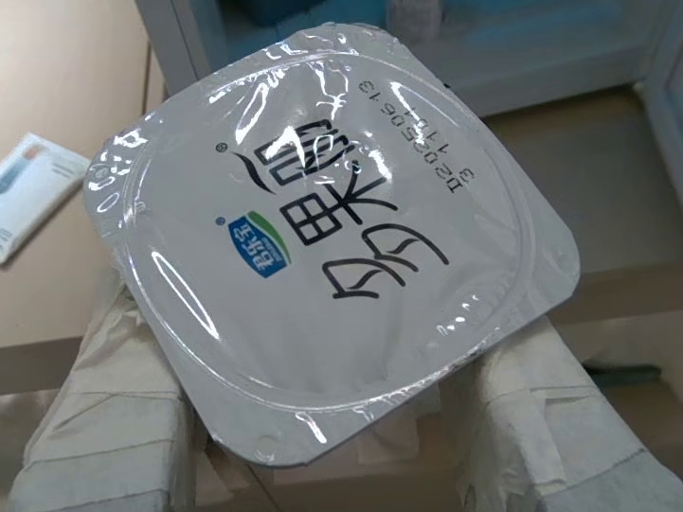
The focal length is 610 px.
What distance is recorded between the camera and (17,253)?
474 millimetres

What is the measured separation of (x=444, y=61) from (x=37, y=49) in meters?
0.444

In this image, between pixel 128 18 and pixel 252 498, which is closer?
pixel 128 18

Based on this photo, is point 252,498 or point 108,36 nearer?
point 108,36

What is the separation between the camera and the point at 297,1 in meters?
0.519

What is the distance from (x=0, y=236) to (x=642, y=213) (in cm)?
49.1

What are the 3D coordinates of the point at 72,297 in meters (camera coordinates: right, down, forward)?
(-0.205, 0.032, 0.446)

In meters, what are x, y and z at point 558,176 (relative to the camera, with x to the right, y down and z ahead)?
(0.159, -0.059, 0.482)

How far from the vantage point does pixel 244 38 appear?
516 mm

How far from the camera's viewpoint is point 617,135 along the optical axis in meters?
0.501

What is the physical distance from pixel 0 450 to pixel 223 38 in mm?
681

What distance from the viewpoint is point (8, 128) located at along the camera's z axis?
1.854 ft

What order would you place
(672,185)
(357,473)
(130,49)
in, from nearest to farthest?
(672,185) → (130,49) → (357,473)

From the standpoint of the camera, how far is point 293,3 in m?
0.518

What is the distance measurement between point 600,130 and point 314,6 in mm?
253

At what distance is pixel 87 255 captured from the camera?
0.467m

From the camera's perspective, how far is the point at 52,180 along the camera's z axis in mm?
507

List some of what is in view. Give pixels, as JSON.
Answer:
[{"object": "foil-lidded white plastic cup", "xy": [330, 237]}]
